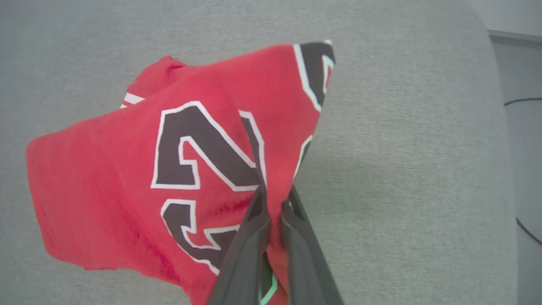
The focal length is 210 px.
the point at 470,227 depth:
192 millimetres
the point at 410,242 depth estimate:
195 millimetres
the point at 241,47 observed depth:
220 millimetres
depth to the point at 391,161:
211 millimetres
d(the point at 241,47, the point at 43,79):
249 millimetres
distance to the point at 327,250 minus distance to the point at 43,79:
-48 millimetres
